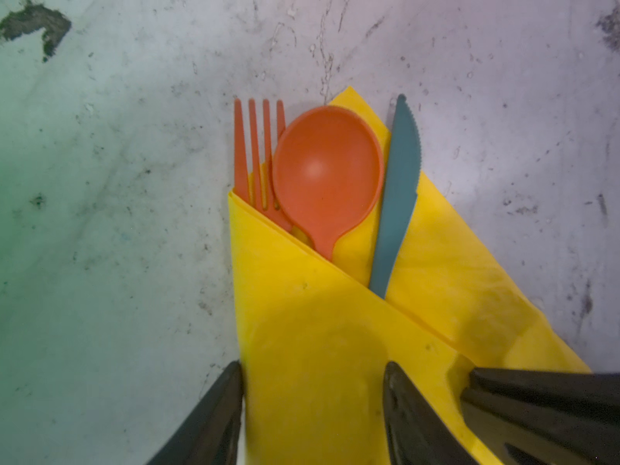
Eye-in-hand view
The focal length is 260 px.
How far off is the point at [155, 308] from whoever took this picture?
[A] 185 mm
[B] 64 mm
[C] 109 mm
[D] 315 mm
C
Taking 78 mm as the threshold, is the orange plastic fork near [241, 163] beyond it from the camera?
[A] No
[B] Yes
B
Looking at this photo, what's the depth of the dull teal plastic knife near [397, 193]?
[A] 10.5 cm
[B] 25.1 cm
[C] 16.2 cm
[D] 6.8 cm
A
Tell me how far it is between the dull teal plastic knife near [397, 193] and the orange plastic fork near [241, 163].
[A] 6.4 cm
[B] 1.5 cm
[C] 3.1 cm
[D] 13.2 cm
A
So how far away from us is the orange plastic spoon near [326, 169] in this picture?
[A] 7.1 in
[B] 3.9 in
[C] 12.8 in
B
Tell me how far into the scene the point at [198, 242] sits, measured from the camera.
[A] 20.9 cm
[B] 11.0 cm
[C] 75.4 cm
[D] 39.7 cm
B
